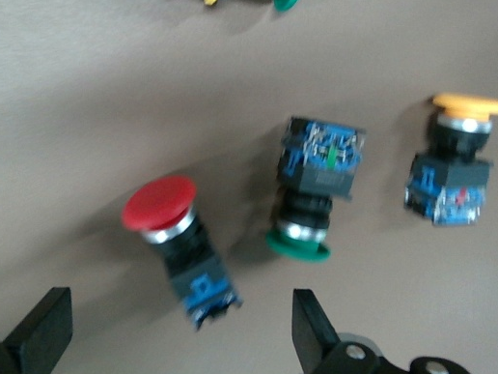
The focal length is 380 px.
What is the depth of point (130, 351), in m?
0.23
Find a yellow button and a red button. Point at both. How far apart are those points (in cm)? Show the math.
Yellow button: pixel (459, 106), depth ≈ 22.6 cm
Red button: pixel (161, 203), depth ≈ 18.1 cm
Offset across the image ≈ 18.4 cm
Depth offset = 22.6 - 18.1 = 4.5 cm
Distance = sqrt(offset across the image^2 + depth offset^2) = sqrt(18.4^2 + 4.5^2) = 18.9 cm
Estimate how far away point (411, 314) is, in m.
0.28
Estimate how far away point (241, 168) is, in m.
0.22
